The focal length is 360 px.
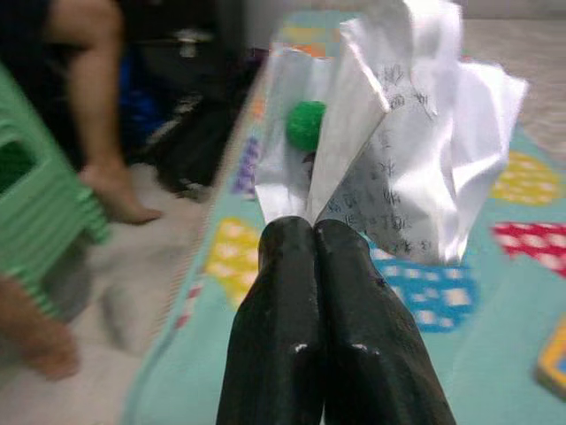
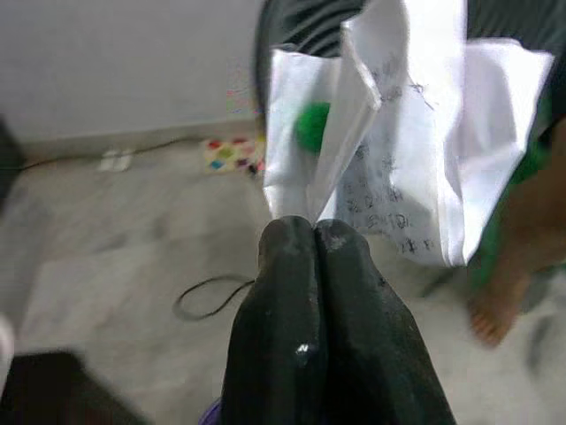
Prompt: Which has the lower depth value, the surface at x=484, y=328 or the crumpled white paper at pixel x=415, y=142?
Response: crumpled white paper at pixel x=415, y=142

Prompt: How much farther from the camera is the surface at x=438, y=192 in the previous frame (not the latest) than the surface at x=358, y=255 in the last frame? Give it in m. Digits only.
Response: 0.02

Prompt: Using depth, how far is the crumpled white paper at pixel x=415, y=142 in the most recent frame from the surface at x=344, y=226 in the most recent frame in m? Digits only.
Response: 0.03

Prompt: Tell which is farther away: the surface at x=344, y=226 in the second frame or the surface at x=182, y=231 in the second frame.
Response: surface at x=182, y=231 in the second frame

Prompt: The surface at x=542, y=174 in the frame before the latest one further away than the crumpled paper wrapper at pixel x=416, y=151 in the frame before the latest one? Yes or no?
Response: Yes.

